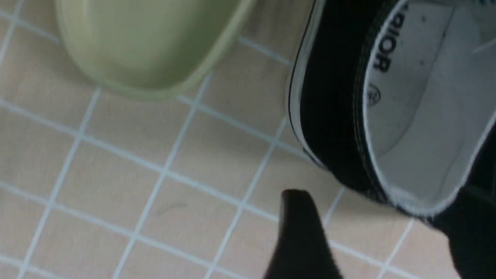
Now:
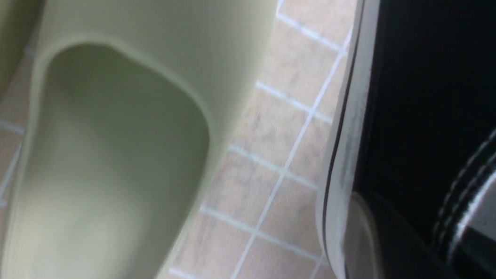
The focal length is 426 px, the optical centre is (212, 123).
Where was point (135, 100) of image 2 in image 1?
out of view
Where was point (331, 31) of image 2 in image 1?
out of view
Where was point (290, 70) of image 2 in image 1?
out of view
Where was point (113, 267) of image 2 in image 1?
[179, 15]
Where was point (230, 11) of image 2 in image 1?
out of view
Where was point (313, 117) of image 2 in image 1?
out of view
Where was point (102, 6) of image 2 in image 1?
out of view
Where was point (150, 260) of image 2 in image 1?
[224, 0]
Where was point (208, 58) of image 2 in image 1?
out of view
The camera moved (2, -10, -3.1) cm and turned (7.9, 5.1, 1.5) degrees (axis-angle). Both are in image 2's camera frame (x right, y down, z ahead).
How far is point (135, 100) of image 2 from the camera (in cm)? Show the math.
Same point in image 1: out of view, so can't triangulate
Depth by eye ≈ 22.9 cm
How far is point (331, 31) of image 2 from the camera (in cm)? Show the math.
Same point in image 1: out of view, so can't triangulate
Depth by eye ≈ 25.9 cm
